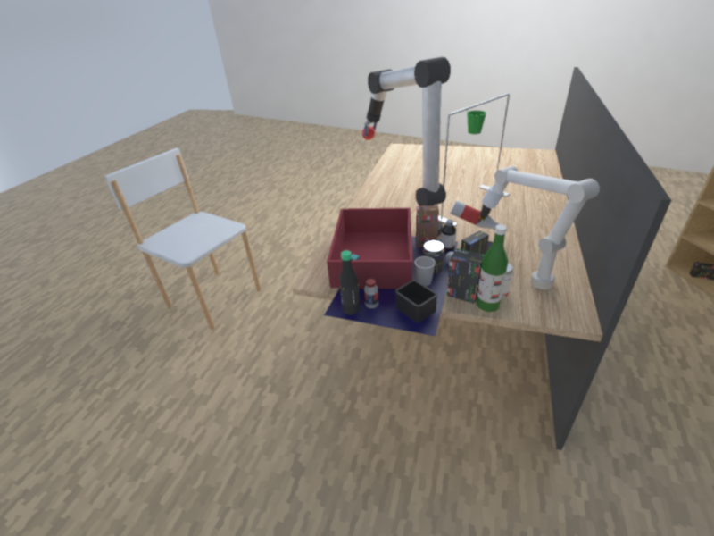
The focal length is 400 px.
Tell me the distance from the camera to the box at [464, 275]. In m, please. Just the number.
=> 1.31
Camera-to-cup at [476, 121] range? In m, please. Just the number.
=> 1.58
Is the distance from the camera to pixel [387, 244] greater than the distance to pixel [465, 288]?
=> yep
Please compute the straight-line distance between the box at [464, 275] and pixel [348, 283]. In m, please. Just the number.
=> 0.38
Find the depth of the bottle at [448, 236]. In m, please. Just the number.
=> 1.58
